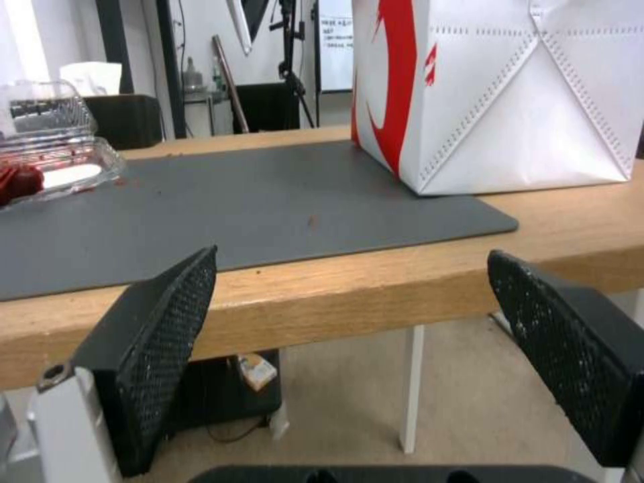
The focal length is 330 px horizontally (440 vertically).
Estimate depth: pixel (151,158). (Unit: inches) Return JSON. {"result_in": 21.0}
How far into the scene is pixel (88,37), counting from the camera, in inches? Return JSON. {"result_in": 32.5}
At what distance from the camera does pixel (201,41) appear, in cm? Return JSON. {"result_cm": 251.9}
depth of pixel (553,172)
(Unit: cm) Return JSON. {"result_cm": 26.7}
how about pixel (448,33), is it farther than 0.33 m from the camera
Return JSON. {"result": false}
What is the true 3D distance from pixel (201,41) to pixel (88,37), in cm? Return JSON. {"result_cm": 190.6}
